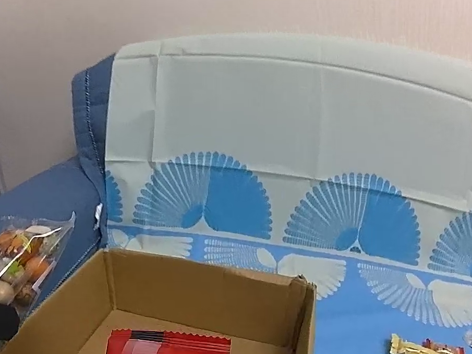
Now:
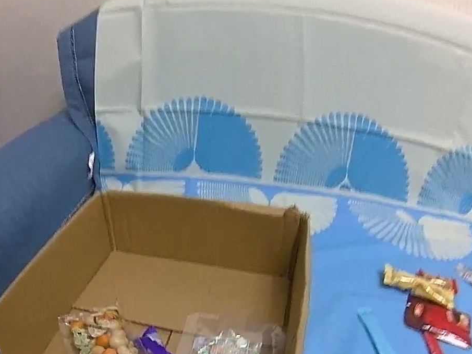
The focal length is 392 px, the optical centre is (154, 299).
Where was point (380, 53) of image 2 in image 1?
[397, 110]
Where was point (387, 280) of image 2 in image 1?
[393, 351]
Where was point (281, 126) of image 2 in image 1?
[293, 185]
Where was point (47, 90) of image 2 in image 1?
[60, 133]
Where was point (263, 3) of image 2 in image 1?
[280, 56]
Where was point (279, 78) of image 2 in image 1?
[293, 135]
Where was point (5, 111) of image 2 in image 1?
[18, 151]
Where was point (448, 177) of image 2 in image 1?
[460, 239]
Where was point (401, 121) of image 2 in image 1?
[415, 182]
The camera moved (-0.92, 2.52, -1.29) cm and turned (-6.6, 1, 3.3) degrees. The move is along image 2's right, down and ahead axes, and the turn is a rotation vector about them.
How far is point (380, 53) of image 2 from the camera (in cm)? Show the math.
Match in image 1: (397, 110)
Lens distortion: too large to triangulate
Estimated depth ≈ 50.9 cm
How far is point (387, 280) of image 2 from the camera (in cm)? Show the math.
Match in image 1: (393, 351)
Lens distortion: too large to triangulate
Estimated depth ≈ 48.8 cm
